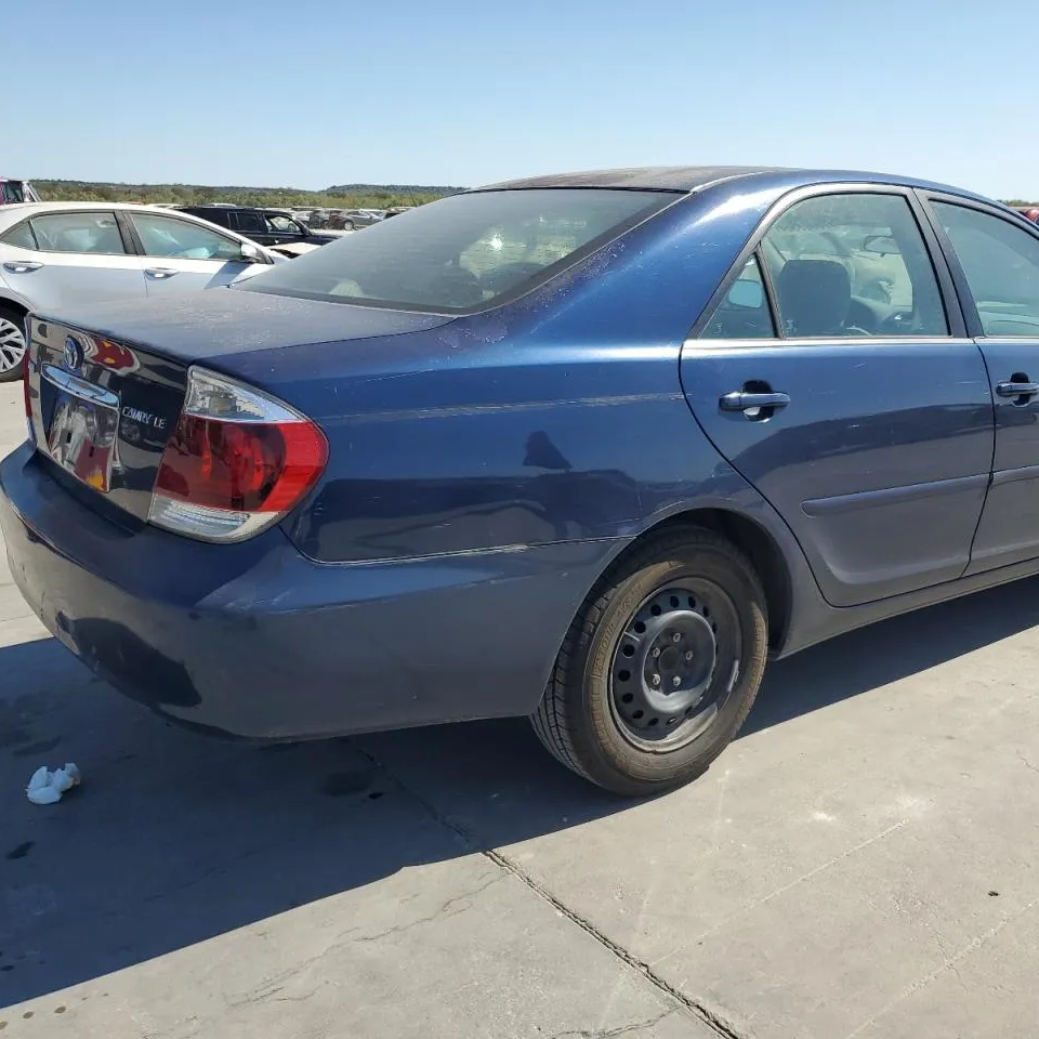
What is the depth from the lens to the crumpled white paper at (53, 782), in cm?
295.3
